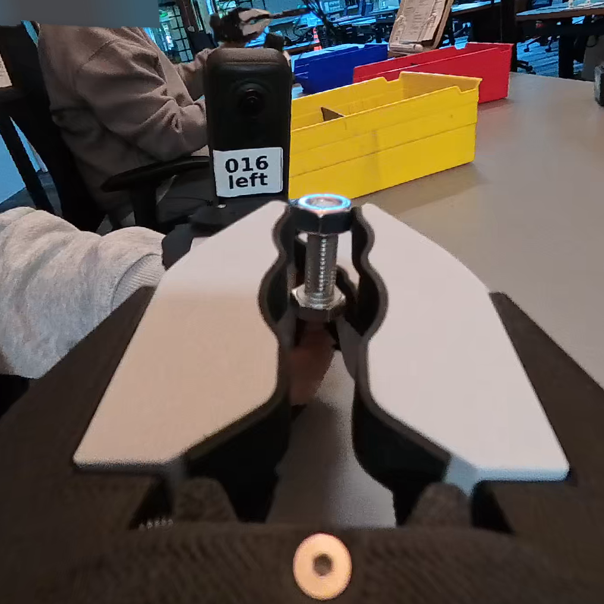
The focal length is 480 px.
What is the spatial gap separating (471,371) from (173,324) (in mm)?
53

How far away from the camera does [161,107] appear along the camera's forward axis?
95.3 centimetres

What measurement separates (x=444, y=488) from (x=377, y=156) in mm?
518

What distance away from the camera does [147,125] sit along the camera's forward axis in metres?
0.95

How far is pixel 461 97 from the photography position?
1.714ft

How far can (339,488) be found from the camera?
24.9 cm

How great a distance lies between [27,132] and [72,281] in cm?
78.1

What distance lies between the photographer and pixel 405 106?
511mm

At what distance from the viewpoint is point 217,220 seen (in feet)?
0.79

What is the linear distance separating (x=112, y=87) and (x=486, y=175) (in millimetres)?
742

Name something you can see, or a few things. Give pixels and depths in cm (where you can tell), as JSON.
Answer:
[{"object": "nut", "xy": [316, 304], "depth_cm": 15.1}, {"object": "silver hex bolt", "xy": [320, 261], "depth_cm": 14.3}, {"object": "seated person", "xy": [119, 97], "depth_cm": 91.2}, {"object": "red bin", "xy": [440, 66]}, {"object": "blue bin", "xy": [335, 63], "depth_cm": 111.5}]

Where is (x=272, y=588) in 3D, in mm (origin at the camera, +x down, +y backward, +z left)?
(28, -54, 3)

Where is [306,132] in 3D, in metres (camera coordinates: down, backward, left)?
(-0.187, -0.498, -0.005)

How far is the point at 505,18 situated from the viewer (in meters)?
1.46

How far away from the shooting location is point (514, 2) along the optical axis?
4.687ft
